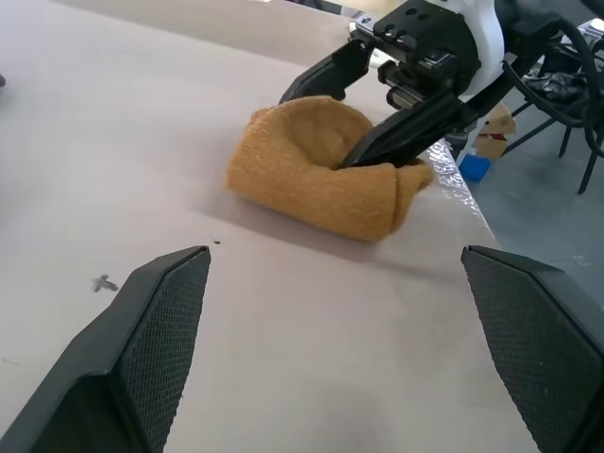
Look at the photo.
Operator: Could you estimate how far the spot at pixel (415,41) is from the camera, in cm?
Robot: 18.0cm.
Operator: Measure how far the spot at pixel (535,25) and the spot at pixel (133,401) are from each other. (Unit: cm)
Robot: 23.7cm.
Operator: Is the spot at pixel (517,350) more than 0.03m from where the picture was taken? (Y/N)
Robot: Y.
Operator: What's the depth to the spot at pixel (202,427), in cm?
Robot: 10.5cm.
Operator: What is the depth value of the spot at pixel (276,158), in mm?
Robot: 173mm.
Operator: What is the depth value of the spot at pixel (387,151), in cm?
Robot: 18.8cm.
